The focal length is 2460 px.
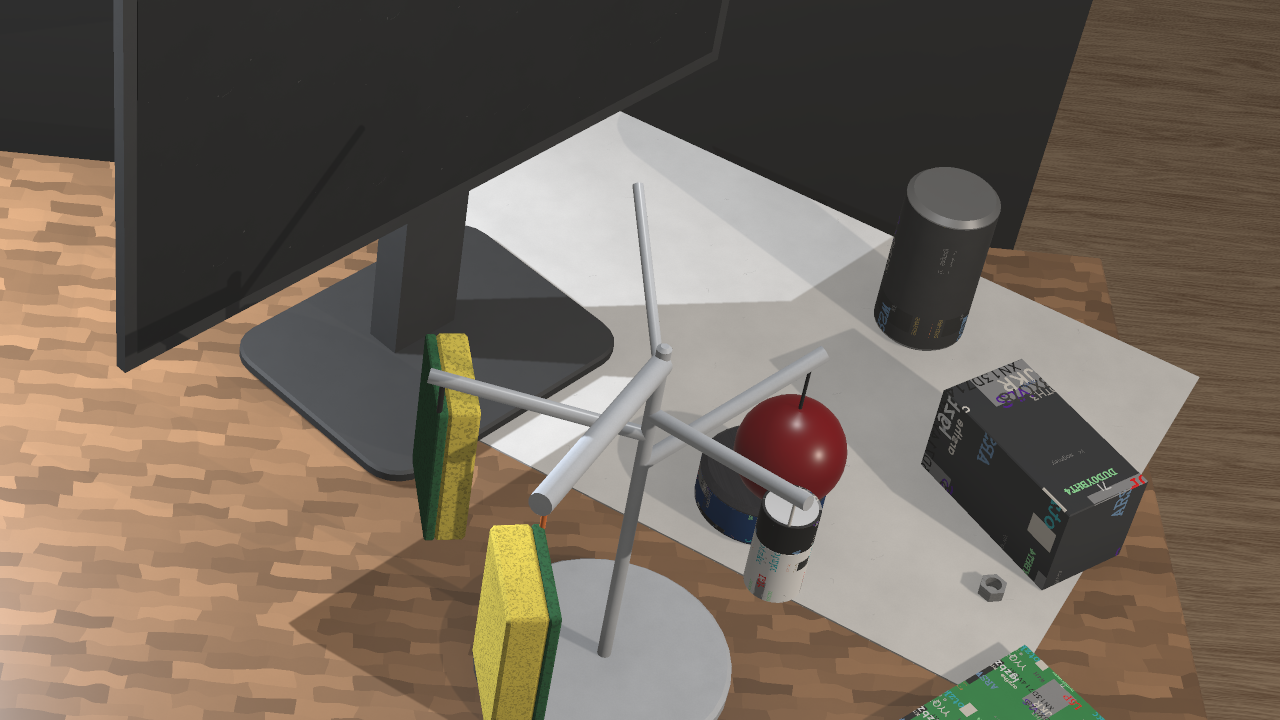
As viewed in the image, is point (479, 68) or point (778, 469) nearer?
point (778, 469)

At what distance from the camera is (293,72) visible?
1393 millimetres

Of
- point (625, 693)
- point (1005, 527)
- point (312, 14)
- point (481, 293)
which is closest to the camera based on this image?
point (312, 14)

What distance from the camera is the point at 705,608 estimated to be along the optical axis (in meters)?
1.534

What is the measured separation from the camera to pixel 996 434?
5.238 feet

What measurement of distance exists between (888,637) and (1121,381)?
1.061 ft

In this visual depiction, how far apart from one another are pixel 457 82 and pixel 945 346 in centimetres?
43.6

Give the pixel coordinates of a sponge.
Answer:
(445, 441)

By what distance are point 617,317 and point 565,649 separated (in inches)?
12.63

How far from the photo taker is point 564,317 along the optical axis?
5.622 ft

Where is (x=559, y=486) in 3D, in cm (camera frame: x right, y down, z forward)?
(-4.0, 6.3, 121.7)

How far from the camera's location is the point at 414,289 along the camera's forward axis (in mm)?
1636

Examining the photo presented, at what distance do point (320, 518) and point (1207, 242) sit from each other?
5.699ft

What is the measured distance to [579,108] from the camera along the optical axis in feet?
5.389

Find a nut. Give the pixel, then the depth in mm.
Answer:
(994, 583), 1594 mm

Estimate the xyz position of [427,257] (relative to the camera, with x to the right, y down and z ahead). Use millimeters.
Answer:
(-141, -68, 1626)

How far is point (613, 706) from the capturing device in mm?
1465

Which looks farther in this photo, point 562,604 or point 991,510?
point 991,510

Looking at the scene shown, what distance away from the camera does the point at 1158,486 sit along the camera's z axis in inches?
106.15
